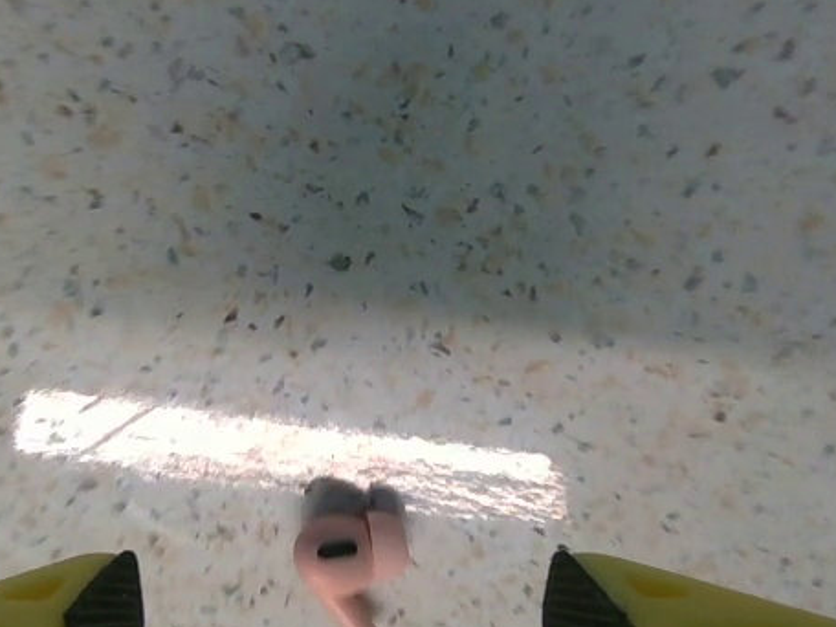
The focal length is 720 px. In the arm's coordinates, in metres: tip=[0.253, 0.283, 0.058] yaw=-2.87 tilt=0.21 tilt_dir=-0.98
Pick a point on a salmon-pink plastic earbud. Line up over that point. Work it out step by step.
Salmon-pink plastic earbud: pixel (347, 552)
Spot straight below the gripper: (356, 436)
Error right in the picture: about -0.001 m
Error up in the picture: about -0.019 m
Picture right, in the arm's axes = (cos(yaw), sin(yaw)) = (cos(-2.87), sin(-2.87)) = (-0.963, -0.268)
Picture up, in the arm's axes = (-sin(yaw), cos(yaw)) = (0.268, -0.963)
Move = error right * picture right + error up * picture up = -0.001 * (-0.963, -0.268) + (-0.019) * (0.268, -0.963) = (-0.004, 0.019) m
Target = tip + move = (0.253, 0.283) + (-0.004, 0.019) = (0.249, 0.302) m
Length of the move = sqrt((-0.004)^2 + 0.019^2) = 0.019 m
Lined up to begin with (within 0.02 m)? 0.019 < 0.02, so yes
